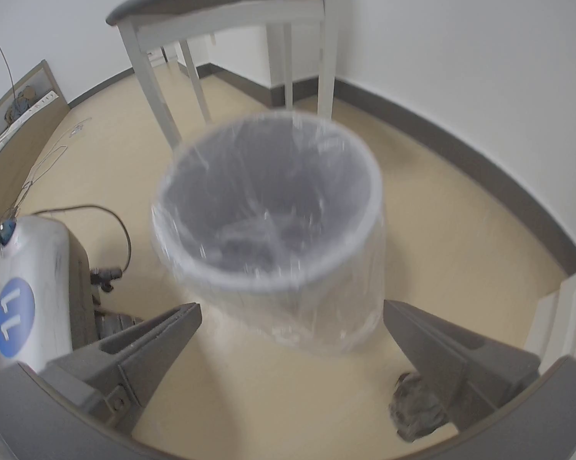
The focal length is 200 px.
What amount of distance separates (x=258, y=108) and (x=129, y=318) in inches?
32.36

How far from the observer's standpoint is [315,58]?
623 mm

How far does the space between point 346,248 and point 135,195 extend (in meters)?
0.642

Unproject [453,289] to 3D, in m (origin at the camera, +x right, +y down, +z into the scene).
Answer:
(0.339, 0.133, 0.332)

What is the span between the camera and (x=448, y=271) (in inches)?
13.91

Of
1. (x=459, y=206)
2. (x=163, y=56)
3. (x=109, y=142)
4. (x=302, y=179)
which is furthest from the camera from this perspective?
(x=163, y=56)

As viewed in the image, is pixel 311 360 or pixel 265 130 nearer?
pixel 265 130

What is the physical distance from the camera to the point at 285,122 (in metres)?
0.238

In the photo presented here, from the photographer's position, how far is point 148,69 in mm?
228

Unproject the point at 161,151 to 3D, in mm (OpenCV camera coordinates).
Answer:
(-468, -277, 617)

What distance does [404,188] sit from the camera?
0.475 meters

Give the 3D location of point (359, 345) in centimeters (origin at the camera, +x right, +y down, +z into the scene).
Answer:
(12.0, 20.0, 30.6)

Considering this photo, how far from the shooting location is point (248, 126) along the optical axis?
235mm

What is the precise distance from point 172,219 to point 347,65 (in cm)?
83.4

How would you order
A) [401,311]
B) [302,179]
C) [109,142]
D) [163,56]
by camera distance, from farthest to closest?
[163,56], [109,142], [302,179], [401,311]

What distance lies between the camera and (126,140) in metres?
0.692

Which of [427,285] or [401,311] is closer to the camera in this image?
[401,311]

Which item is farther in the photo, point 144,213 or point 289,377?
point 144,213

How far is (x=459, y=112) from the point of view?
1.309 feet

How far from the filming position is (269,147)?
25.6cm

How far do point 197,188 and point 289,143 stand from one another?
135mm

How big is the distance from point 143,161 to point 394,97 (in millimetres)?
929

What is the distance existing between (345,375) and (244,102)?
0.992 m
